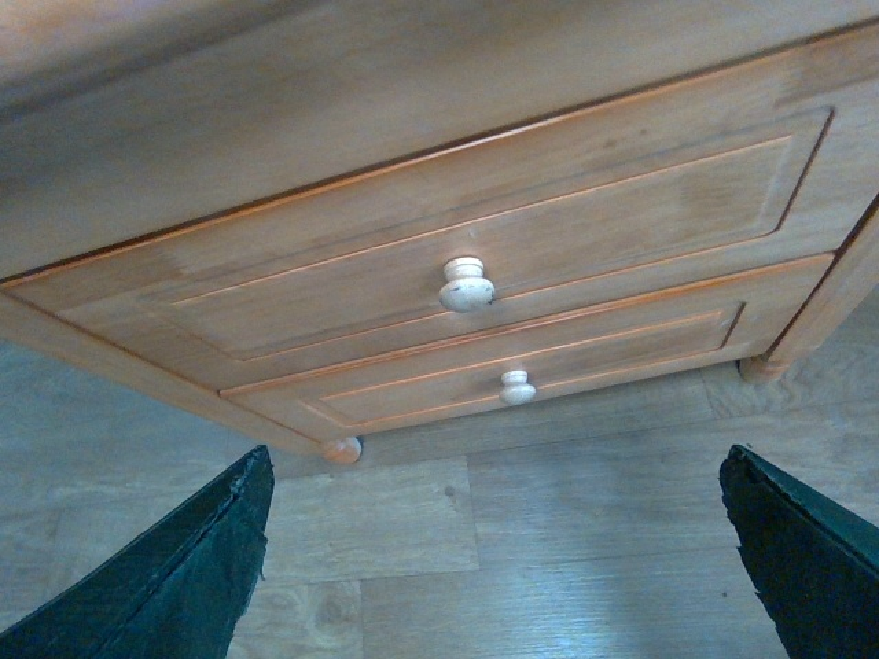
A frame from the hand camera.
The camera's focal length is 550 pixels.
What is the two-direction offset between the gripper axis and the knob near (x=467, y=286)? Right 0.3 centimetres; down 2.9 centimetres
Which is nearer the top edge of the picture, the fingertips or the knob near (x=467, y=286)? The knob near (x=467, y=286)
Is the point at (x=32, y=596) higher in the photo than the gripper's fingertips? No
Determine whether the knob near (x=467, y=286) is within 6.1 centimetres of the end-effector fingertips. No
